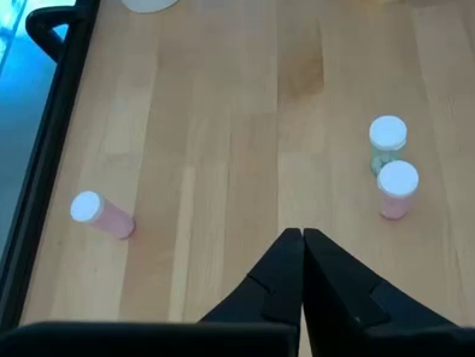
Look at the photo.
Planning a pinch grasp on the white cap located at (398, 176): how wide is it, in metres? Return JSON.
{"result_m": 0.027}
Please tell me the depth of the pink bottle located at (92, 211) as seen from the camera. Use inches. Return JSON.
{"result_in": 12.3}
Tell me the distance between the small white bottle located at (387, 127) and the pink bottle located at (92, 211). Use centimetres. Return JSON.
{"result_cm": 23.9}
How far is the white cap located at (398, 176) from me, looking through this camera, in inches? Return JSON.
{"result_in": 10.6}
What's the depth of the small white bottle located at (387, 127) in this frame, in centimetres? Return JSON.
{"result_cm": 28.6}
